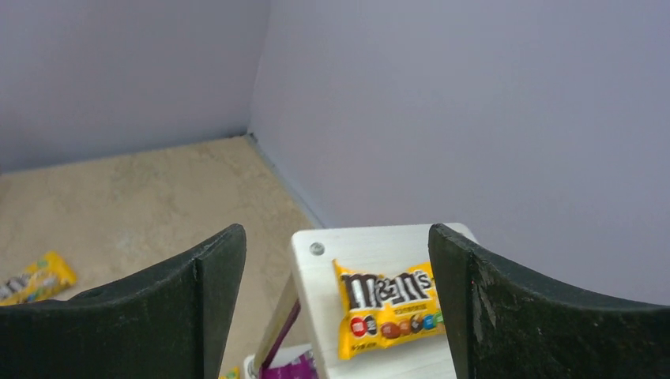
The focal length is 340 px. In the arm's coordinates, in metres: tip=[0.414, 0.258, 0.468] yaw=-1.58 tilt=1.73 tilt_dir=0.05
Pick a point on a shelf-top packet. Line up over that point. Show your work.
Shelf-top packet: at (387, 308)
Where the gripper would land: below the picture
Offset right in the picture ≈ 0.067 m
Offset up in the picture ≈ 0.026 m
Picture right, in the arm's axes = (cos(yaw), sin(yaw)) = (cos(-1.58), sin(-1.58)) = (-0.009, -1.000)
Picture up, in the arm's axes = (-sin(yaw), cos(yaw)) = (1.000, -0.009)
Move = offset right * picture right + offset up * picture up = 0.067 * (-0.009, -1.000) + 0.026 * (1.000, -0.009) = (0.025, -0.067) m
New position = tip + move = (0.414, 0.258) + (0.025, -0.067) = (0.439, 0.191) m
Distance to move = sqrt(0.025^2 + (-0.067)^2) = 0.072 m
Already lined up (within 0.02 m)? 0.072 >= 0.02, so no
